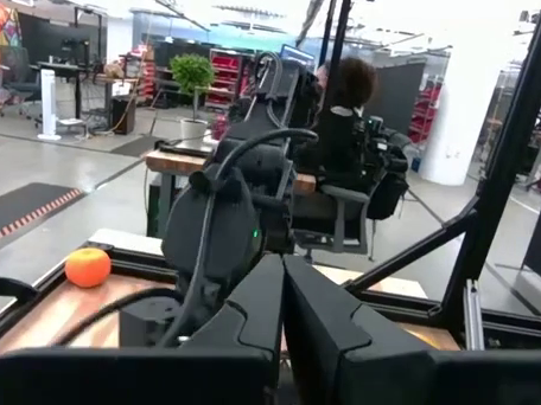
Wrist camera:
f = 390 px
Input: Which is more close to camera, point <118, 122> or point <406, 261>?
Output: Point <406, 261>.
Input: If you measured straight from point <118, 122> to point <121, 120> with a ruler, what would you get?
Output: 0.07 m.
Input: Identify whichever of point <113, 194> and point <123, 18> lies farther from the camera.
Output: Point <123, 18>.
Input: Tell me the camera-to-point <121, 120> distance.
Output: 5.52 m.
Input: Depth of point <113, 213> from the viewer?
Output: 3.09 m.
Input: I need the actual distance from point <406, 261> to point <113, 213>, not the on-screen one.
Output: 2.84 m.
